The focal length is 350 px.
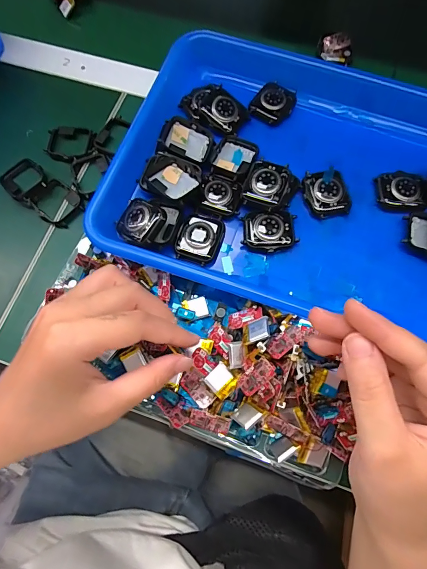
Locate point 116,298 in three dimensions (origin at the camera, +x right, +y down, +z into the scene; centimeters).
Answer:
(-5.7, 0.8, 20.6)

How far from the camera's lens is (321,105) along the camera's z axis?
34.8 cm

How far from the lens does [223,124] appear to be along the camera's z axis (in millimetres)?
325

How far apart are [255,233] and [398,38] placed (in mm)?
1039

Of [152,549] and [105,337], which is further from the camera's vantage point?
[152,549]

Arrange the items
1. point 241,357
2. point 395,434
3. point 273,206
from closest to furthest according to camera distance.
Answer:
1. point 395,434
2. point 241,357
3. point 273,206

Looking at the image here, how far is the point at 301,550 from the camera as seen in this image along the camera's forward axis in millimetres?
312

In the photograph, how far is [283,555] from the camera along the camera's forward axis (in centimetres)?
30.8

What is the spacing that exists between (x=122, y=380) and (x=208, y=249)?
0.13 metres

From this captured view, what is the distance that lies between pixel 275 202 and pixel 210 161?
71 millimetres

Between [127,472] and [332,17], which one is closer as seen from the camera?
[127,472]

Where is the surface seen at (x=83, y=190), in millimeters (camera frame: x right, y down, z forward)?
(-123, -90, 335)

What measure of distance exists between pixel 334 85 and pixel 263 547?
0.44 meters

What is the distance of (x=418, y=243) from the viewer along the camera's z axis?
28.9cm

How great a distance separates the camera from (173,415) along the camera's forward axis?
261mm

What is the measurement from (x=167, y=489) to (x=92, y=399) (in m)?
0.23

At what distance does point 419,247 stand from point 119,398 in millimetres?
257

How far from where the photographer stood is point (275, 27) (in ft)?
3.62

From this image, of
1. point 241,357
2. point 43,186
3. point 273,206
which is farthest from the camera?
point 43,186

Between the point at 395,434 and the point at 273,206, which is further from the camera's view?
the point at 273,206

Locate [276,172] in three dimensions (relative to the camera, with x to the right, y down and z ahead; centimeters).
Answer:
(5.4, -9.5, 29.8)

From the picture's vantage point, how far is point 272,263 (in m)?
0.29

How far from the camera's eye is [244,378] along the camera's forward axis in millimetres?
247
